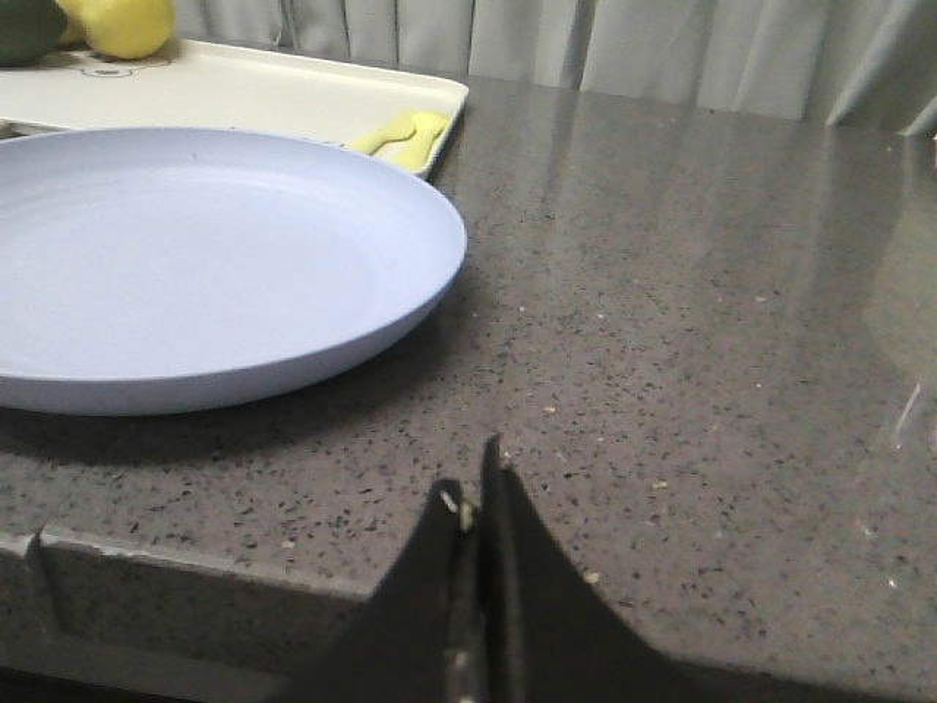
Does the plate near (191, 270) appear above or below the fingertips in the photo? above
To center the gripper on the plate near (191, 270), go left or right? left
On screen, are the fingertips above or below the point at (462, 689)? above
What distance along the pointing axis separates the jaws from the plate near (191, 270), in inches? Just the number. 7.7
